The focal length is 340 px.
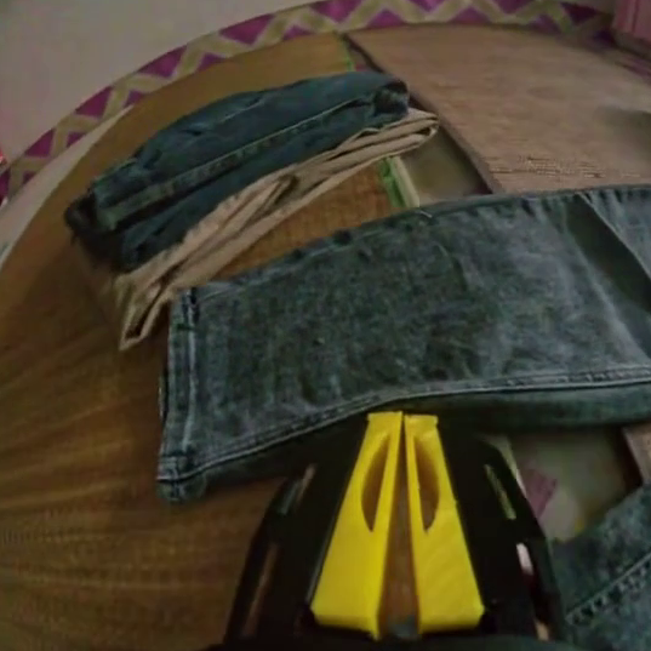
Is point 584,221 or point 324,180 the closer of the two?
point 584,221

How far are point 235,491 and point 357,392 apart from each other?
10.1cm

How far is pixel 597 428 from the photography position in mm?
181

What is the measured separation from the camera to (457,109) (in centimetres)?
49.4

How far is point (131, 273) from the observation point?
29.9cm

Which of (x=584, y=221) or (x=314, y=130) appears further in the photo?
(x=314, y=130)

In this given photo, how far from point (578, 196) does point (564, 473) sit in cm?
28.3

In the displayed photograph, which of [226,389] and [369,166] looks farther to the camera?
[369,166]

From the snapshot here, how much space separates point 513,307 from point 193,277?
0.889 ft

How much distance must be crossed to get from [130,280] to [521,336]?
31.9 centimetres

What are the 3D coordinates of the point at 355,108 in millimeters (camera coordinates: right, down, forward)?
(23, -269, 392)

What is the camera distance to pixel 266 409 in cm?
21.1

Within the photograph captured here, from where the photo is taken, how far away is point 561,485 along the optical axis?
6.60 inches

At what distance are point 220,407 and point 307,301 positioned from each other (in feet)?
0.32

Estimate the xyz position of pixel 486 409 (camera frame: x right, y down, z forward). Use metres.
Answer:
(0.093, 0.046, 0.180)

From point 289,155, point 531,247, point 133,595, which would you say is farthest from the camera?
point 289,155

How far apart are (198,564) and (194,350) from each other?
0.485ft

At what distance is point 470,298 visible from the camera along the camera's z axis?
0.23m

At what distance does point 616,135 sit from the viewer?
41.1cm

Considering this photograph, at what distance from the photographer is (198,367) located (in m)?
0.24

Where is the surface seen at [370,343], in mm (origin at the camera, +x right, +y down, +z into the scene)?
(29, 11, 223)

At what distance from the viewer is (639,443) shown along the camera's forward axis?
0.16m

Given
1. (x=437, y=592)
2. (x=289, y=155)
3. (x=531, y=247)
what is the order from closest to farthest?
(x=437, y=592)
(x=531, y=247)
(x=289, y=155)
